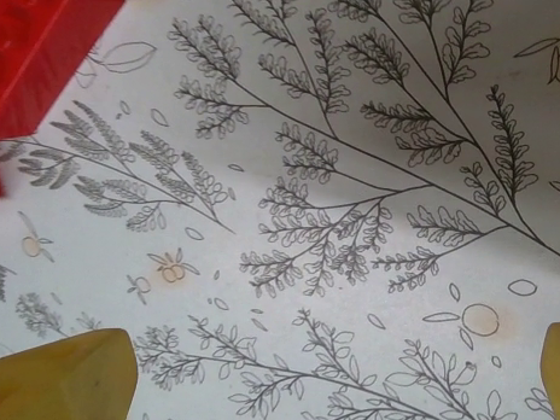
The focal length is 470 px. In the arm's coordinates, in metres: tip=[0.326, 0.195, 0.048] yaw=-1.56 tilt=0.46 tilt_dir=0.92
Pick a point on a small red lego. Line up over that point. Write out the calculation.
Small red lego: at (35, 0)
Going straight down, the gripper lands at: (385, 280)
Error right in the picture ~ -0.088 m
Error up in the picture ~ 0.075 m
Picture right, in the arm's axes = (cos(yaw), sin(yaw)) = (cos(-1.56), sin(-1.56)) = (0.011, -1.000)
Picture up, in the arm's axes = (-sin(yaw), cos(yaw)) = (1.000, 0.011)
Move = error right * picture right + error up * picture up = -0.088 * (0.011, -1.000) + 0.075 * (1.000, 0.011) = (0.074, 0.089) m
Goal = tip + move = (0.326, 0.195) + (0.074, 0.089) = (0.400, 0.284) m
Distance to move = sqrt(0.074**2 + 0.089**2) = 0.116 m
Lined up already (within 0.02 m)? 0.116 >= 0.02, so no
